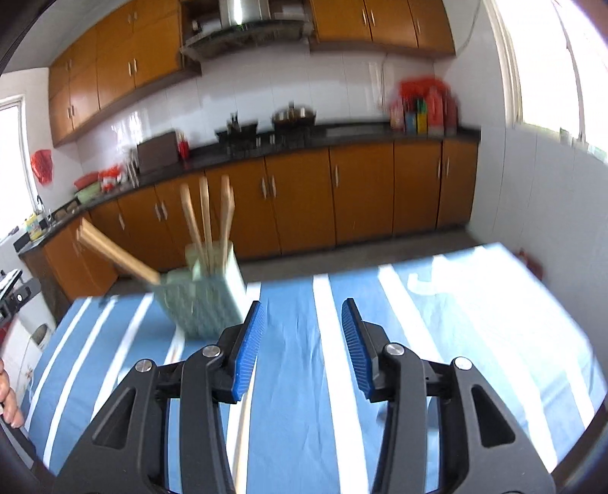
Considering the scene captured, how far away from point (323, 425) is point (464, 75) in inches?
84.94

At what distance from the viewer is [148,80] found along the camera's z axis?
1059 millimetres

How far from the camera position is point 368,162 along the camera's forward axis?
1339mm

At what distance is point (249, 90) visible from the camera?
1.519m

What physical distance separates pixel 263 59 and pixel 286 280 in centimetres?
170.1

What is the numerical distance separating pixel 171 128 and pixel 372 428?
2.215 metres

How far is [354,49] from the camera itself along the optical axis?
1290mm

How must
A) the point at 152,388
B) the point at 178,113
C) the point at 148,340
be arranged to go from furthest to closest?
the point at 178,113, the point at 148,340, the point at 152,388

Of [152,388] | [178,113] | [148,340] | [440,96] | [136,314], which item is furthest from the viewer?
[178,113]

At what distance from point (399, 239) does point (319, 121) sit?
3.706ft

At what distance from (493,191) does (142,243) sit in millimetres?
2629

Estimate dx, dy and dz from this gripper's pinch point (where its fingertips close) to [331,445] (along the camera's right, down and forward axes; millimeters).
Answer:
(31, 191, 67)

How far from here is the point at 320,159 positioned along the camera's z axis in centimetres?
131.2

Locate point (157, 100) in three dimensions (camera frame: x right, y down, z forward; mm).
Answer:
(-1261, -1268, 1437)

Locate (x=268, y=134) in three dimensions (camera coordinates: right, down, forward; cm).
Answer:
(-25.3, -81.0, 154.9)

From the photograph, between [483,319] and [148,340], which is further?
[148,340]

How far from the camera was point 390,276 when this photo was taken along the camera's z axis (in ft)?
1.454

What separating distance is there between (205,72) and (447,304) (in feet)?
6.949

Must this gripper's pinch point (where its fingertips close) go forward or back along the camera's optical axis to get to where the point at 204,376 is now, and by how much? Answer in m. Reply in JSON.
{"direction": "back", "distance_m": 0.066}

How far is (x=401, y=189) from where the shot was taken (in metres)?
1.440

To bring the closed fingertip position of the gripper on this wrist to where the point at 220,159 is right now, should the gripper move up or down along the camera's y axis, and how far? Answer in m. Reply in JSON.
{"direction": "up", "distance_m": 0.578}

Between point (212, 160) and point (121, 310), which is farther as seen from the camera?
point (212, 160)

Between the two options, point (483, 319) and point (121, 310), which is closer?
point (483, 319)

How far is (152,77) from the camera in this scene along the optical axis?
41.60 inches

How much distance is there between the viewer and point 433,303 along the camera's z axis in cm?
36.5

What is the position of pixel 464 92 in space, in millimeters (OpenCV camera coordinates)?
(1253, -1207, 1206)

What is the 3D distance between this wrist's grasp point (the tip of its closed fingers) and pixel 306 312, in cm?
27.4
